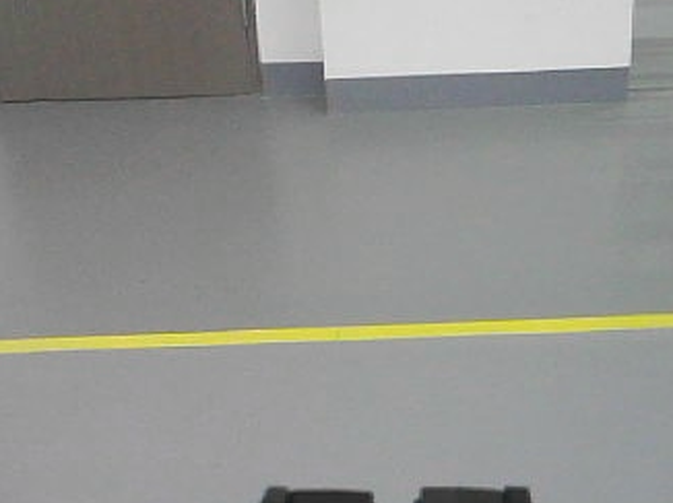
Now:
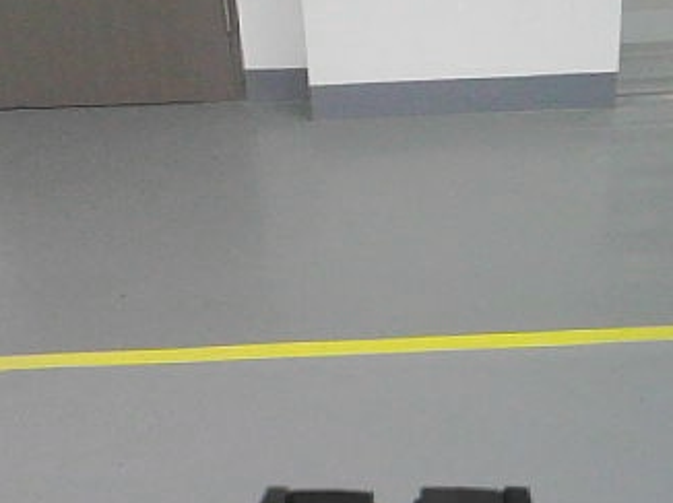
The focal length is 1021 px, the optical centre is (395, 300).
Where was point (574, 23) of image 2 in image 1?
[586, 19]
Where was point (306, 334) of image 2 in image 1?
[321, 320]
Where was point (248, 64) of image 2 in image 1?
[265, 58]
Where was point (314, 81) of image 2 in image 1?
[330, 75]
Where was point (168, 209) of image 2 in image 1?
[185, 199]
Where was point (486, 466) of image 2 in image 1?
[497, 447]
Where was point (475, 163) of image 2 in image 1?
[487, 156]
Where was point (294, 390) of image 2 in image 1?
[309, 373]
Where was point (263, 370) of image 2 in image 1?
[279, 354]
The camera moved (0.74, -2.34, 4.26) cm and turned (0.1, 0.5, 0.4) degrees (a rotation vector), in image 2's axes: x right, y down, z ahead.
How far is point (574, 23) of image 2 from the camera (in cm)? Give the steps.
Match in image 1: (586, 19)
Lens distortion: small
Without the rotation = (586, 19) rotated by (-0.1, -0.5, -0.4) degrees = (575, 20)
Disparity in y = 20 - 23 = -3 px, too small to triangulate
Depth by eye ~ 303.7 cm
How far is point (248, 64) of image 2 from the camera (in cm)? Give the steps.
Match in image 1: (265, 58)
Lens distortion: small
Without the rotation = (265, 58) rotated by (-0.1, -0.5, -0.4) degrees = (254, 61)
Disparity in x = 254 - 248 = 6 px, too small to triangulate
Depth by eye ~ 335.2 cm
